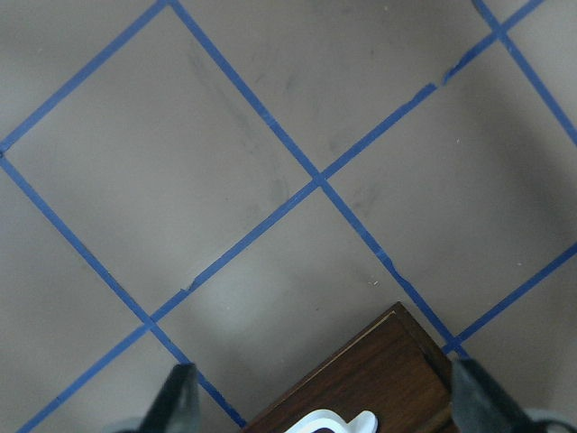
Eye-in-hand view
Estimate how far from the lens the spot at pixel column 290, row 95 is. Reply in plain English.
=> Approximately 0.433 metres.
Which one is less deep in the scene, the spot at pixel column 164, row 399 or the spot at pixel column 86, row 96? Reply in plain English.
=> The spot at pixel column 164, row 399 is the nearer one.
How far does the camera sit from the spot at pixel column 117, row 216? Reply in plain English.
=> Around 0.444 metres.
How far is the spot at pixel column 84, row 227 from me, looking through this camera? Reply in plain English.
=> Maybe 0.445 metres.
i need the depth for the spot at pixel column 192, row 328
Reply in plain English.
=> The camera is 0.461 metres from the spot at pixel column 192, row 328.
